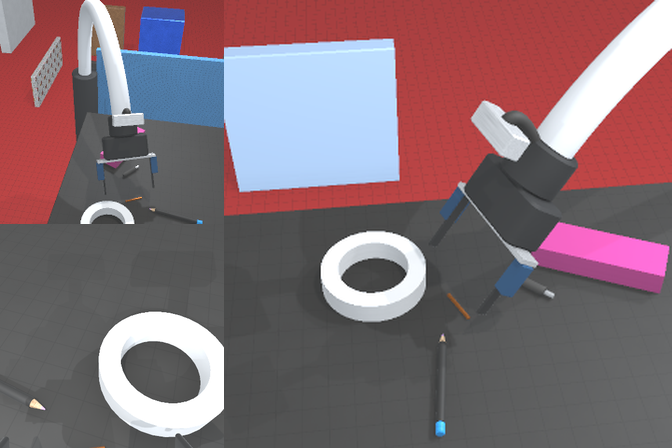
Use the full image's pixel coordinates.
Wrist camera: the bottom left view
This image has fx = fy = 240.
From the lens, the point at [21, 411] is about 194 millimetres away.
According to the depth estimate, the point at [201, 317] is 269 millimetres from the camera.
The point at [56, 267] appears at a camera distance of 311 millimetres.
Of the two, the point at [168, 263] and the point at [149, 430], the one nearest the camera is the point at [149, 430].
